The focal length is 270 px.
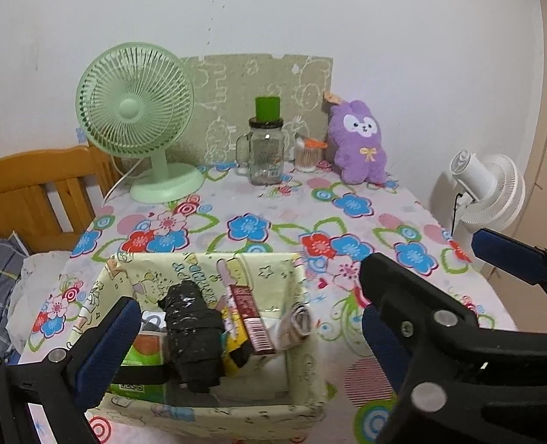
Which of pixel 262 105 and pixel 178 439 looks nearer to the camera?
pixel 178 439

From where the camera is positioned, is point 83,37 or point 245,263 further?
point 83,37

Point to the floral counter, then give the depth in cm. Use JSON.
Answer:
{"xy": [290, 219], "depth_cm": 47.8}

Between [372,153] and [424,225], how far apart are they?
0.21 meters

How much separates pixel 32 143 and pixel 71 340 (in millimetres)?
739

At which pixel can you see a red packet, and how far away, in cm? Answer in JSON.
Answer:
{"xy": [249, 316], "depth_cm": 21.2}

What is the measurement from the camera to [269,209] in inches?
19.99

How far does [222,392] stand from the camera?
0.664 feet

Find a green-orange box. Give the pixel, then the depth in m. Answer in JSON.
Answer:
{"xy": [143, 357], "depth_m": 0.179}

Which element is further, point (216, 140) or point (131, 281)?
point (216, 140)

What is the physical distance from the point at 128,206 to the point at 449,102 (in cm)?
96.9

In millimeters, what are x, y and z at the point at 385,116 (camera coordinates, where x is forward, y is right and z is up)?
(679, 327, 300)

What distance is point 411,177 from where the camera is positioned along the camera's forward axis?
807mm

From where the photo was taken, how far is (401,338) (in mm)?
71

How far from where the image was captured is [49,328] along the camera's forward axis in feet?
0.81

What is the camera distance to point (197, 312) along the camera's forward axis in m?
0.21

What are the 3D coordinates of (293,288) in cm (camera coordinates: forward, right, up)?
(24.3, 1.9, -6.2)

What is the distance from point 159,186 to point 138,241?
157 mm

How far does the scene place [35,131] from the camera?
0.51 metres

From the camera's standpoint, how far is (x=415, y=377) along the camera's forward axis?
0.04 metres
